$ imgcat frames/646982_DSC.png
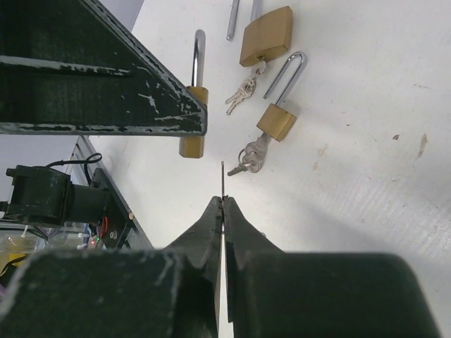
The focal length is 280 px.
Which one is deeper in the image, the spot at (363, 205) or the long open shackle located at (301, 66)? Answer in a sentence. Of the pair the long open shackle located at (301, 66) and the spot at (363, 205), the one farther out is the long open shackle located at (301, 66).
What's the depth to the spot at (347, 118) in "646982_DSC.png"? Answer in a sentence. The depth at the spot at (347, 118) in "646982_DSC.png" is 8in.
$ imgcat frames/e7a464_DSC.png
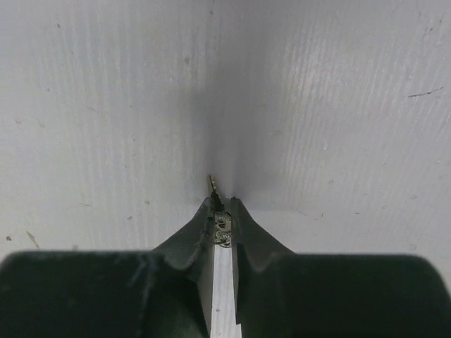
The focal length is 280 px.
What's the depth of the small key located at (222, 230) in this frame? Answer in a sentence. In camera coordinates, the small key located at (222, 230) has a depth of 6in.
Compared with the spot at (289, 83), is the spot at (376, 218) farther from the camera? Yes.
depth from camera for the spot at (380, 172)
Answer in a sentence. The spot at (380, 172) is at a depth of 5in.
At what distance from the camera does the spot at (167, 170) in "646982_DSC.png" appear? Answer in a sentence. The range from the camera to the spot at (167, 170) in "646982_DSC.png" is 15in.
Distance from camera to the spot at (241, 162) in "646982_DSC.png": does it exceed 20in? No.
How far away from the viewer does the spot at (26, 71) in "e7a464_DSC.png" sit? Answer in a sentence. The range from the camera to the spot at (26, 71) in "e7a464_DSC.png" is 5in.
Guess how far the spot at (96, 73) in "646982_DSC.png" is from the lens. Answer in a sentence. From the lens, the spot at (96, 73) in "646982_DSC.png" is about 4in away.
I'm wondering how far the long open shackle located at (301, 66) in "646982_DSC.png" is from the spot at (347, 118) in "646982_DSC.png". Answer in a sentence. The distance from the spot at (347, 118) in "646982_DSC.png" to the long open shackle located at (301, 66) in "646982_DSC.png" is 3in.
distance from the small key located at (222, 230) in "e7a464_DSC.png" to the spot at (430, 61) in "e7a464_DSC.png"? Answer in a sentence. distance from the small key located at (222, 230) in "e7a464_DSC.png" to the spot at (430, 61) in "e7a464_DSC.png" is roughly 5in
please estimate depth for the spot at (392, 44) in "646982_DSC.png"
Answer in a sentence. The camera sees the spot at (392, 44) in "646982_DSC.png" at a depth of 8in.
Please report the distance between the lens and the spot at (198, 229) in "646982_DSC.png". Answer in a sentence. In camera coordinates, the spot at (198, 229) in "646982_DSC.png" has a depth of 4in.
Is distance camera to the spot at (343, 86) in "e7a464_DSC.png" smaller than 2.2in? No.
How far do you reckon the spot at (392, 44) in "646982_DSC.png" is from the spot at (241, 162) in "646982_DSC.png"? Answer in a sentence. The spot at (241, 162) in "646982_DSC.png" lies at a distance from the spot at (392, 44) in "646982_DSC.png" of about 6in.
